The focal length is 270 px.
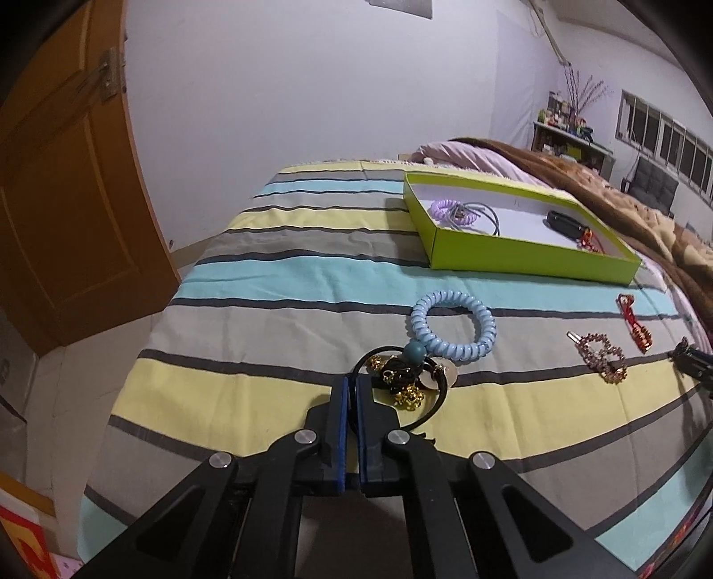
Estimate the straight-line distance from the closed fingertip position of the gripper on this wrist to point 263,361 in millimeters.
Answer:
52

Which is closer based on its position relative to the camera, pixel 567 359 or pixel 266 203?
pixel 567 359

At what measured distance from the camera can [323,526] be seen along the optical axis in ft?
0.278

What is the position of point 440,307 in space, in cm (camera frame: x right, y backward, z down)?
(5.8, -17.5, -0.2)

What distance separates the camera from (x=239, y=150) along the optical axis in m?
0.963

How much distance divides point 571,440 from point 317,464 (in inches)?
5.40

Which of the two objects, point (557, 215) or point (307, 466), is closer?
point (307, 466)

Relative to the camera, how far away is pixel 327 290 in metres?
0.185

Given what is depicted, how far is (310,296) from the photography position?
0.181 m

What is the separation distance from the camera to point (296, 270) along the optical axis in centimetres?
20.0

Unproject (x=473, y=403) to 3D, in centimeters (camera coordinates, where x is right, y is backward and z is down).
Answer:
(6.2, -12.5, 4.8)

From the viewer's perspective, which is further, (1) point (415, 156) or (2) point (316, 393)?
(1) point (415, 156)

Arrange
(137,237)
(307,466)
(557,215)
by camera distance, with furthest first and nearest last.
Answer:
(137,237) → (557,215) → (307,466)

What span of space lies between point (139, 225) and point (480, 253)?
3.121 feet

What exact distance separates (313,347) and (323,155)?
49.94 inches

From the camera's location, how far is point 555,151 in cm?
162.1

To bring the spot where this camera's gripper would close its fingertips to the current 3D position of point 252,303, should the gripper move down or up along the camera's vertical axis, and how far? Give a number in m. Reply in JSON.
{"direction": "up", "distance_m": 0.040}

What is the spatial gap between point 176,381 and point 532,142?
9.188ft

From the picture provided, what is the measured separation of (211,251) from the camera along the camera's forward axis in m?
0.225

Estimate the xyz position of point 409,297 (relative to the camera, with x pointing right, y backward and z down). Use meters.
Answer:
(0.037, -0.180, -0.009)

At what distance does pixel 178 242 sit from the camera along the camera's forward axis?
1.082 metres

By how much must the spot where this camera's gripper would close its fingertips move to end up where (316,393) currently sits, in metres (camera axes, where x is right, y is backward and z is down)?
(-0.018, 0.000, 0.006)

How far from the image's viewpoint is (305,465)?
6.6cm

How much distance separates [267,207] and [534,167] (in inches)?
28.08

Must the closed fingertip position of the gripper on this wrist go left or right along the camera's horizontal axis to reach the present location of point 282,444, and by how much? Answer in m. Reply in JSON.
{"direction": "left", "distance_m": 0.019}

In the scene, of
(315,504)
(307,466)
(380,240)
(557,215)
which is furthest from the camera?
(557,215)

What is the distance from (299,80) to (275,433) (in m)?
1.299
